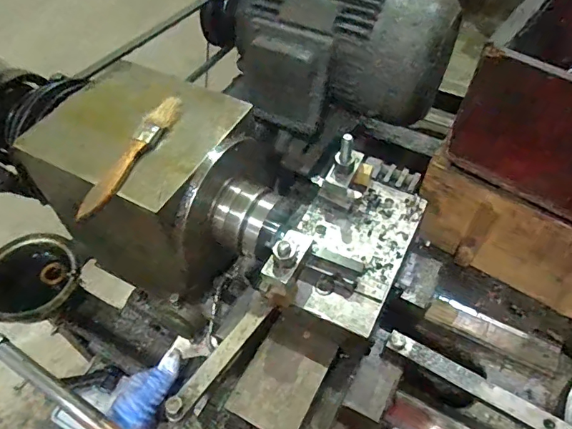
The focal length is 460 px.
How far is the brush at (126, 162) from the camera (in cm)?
40.8
